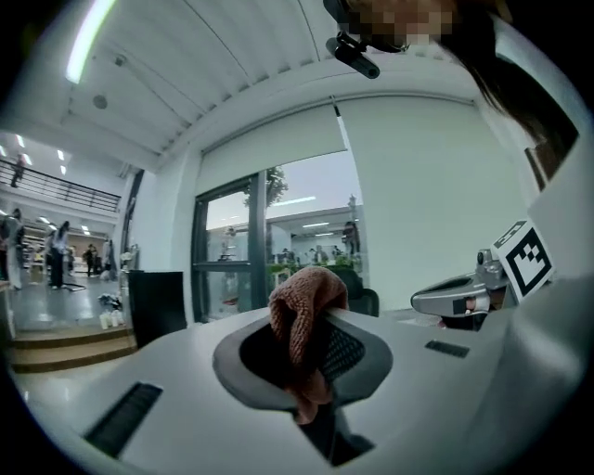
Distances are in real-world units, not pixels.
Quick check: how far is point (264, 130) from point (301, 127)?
From point (264, 130) to point (301, 127) it is 43 centimeters.
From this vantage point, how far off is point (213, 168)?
The estimated depth of point (213, 168) from the camera is 145 centimeters.
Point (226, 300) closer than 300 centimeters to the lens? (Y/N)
Y
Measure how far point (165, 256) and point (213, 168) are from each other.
The distance of point (165, 256) from point (213, 168) is about 116 centimeters.
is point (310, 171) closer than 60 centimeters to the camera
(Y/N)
N
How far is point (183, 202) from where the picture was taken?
Measured from the camera, point (183, 202) is 137 centimeters away.
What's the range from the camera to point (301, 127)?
Relative to the camera, point (301, 127) sits at a depth of 112 centimeters.
